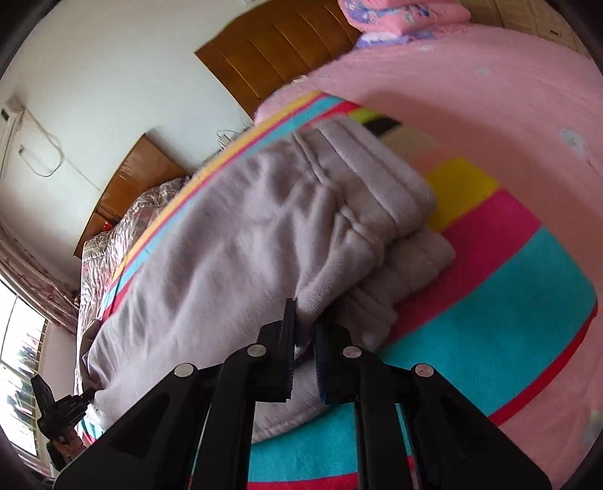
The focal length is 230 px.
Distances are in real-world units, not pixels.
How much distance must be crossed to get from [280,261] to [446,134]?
12.26 inches

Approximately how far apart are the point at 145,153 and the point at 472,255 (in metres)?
1.756

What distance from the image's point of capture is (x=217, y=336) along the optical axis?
5.75 inches

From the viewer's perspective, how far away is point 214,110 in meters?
1.232

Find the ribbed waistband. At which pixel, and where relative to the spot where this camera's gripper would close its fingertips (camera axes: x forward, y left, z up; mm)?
(377,177), offset (12, -47, 84)

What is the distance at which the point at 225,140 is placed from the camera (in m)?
1.232

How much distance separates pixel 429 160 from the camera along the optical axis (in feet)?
0.530

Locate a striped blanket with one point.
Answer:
[501,302]

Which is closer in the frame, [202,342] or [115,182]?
[202,342]

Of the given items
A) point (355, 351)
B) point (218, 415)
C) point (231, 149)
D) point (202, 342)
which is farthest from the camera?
point (231, 149)

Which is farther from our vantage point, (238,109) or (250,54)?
(238,109)

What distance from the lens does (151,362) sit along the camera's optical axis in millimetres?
182

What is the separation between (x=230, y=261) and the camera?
0.554 feet

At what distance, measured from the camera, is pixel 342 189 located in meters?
0.149

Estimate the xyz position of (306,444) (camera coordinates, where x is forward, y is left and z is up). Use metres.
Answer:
(0.103, -0.002, -0.116)

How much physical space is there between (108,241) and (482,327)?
201.1cm

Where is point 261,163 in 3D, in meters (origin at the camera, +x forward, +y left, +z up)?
(0.197, 0.038, 0.079)

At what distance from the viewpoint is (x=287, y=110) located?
0.397m

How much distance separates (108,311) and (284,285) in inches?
21.81

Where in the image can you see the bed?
[490,98]
